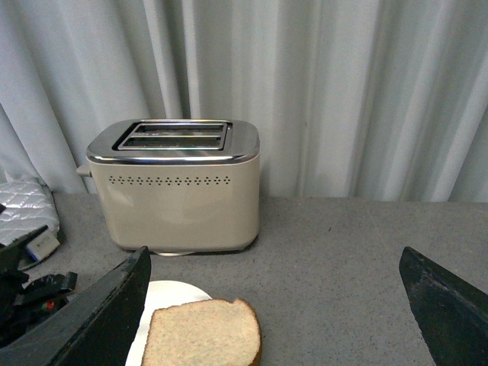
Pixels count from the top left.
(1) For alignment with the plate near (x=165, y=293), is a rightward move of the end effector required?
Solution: no
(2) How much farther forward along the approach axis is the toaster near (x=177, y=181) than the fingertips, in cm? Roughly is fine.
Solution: 29
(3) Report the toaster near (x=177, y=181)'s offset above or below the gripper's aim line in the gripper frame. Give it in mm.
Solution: 132 down
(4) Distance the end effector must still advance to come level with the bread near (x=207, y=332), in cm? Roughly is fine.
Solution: 14
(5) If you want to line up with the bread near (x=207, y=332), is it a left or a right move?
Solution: left
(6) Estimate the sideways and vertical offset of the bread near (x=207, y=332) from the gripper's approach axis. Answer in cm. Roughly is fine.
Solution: 5 left, 25 down
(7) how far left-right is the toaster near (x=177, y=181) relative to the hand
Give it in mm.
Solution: 101 left
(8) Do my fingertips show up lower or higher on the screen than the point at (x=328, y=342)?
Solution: higher
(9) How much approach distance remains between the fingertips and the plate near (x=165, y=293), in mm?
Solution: 214
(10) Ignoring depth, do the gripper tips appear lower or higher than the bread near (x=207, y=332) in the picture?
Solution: higher
